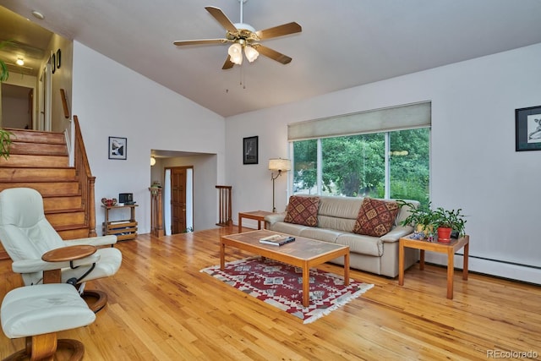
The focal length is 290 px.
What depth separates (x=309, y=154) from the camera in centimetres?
550

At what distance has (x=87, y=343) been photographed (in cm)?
208

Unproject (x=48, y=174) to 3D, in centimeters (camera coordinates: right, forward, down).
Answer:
(-366, 472, -10)

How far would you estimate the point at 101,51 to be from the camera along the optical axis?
5.41 meters

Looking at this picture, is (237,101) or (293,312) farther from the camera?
(237,101)

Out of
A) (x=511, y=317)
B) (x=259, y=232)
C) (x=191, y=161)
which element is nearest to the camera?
(x=511, y=317)

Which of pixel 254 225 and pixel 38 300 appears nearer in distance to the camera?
pixel 38 300

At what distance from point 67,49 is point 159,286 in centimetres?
522

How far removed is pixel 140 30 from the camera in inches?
176

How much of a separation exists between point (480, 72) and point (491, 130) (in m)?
0.73

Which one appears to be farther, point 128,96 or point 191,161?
point 191,161

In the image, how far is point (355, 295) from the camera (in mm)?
2918

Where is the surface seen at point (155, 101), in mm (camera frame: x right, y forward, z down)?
(-2460, 6109, -1676)

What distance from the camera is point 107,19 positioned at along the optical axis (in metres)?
4.44

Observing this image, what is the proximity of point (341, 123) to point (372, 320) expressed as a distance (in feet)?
10.8

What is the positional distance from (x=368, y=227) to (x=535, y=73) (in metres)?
2.50

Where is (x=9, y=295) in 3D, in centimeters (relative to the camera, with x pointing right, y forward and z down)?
(-170, 187, 75)

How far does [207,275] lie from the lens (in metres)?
3.48

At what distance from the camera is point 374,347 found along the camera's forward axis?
2039mm

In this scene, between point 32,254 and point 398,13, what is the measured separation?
13.7 ft

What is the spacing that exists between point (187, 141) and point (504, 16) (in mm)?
5709

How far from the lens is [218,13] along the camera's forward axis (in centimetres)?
235

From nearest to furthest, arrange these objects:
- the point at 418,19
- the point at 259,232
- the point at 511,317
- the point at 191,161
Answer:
the point at 511,317 → the point at 418,19 → the point at 259,232 → the point at 191,161
